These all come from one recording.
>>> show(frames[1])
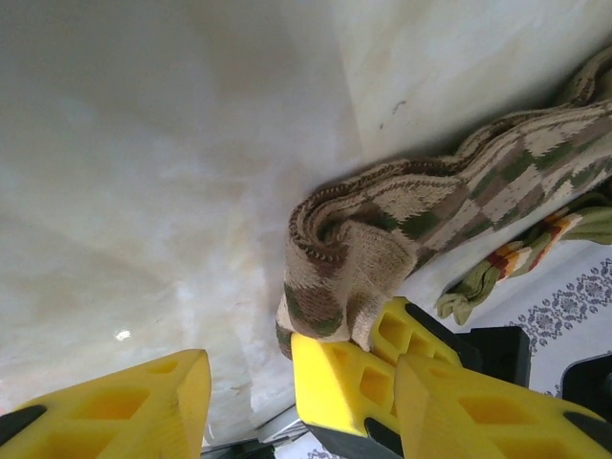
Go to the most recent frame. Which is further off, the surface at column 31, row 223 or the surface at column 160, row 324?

the surface at column 160, row 324

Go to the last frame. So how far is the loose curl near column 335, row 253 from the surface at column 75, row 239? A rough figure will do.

5 cm

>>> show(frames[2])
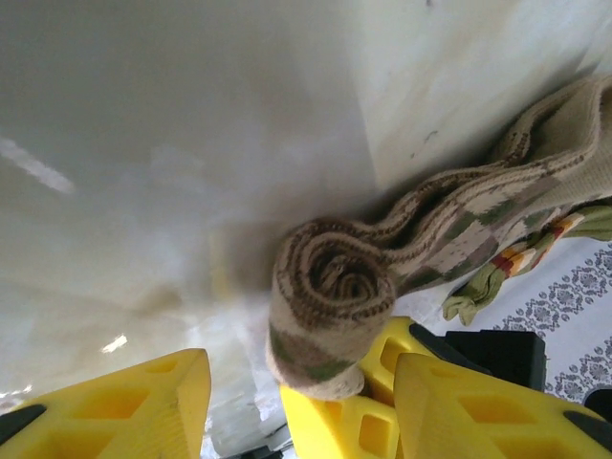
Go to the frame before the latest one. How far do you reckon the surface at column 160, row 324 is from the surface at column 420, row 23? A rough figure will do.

10 cm

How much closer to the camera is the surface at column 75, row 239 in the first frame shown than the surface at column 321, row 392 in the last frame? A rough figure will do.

3 cm

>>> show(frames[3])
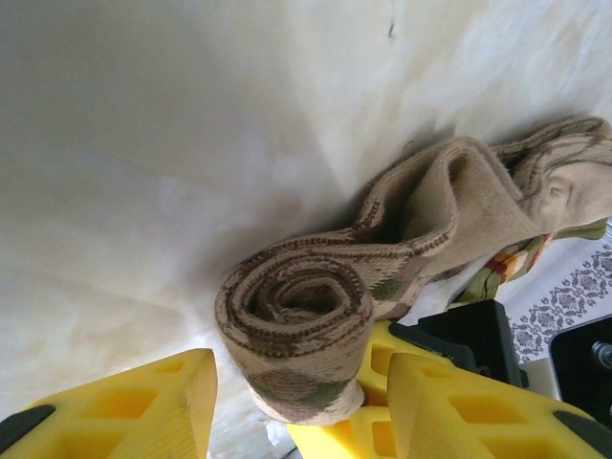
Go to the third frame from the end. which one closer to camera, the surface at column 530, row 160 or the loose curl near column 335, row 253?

the loose curl near column 335, row 253

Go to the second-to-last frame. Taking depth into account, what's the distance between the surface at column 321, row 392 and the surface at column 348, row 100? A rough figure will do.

8 cm

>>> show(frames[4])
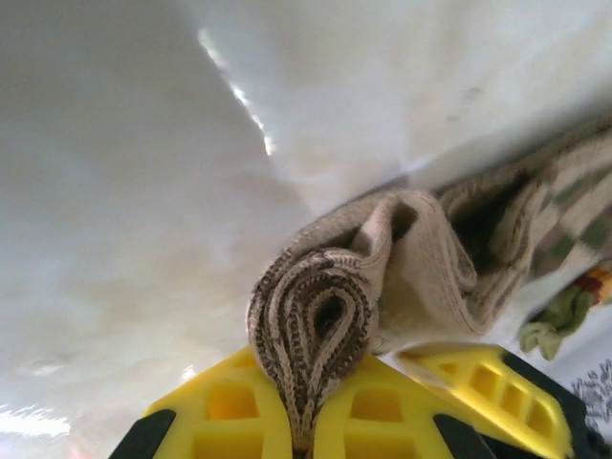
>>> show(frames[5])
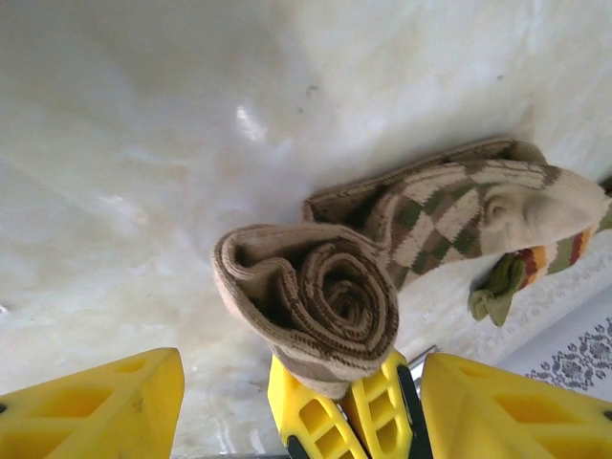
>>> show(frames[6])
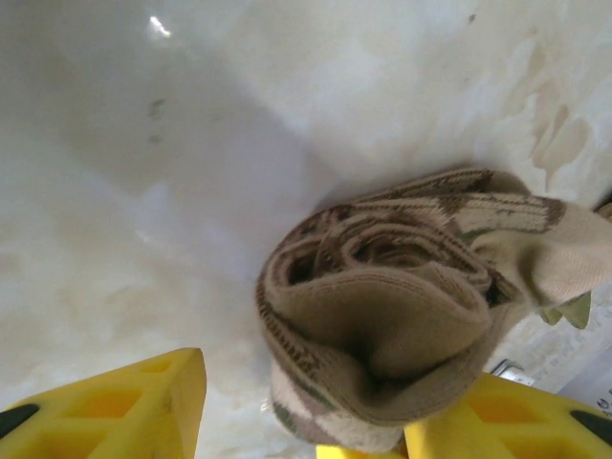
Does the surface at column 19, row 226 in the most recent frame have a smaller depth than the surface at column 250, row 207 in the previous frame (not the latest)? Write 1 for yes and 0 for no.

1

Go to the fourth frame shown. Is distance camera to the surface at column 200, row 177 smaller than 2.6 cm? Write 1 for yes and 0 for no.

0

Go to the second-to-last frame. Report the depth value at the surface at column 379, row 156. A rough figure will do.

14 cm

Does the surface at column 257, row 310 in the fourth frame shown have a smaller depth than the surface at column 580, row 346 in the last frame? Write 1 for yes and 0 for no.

1

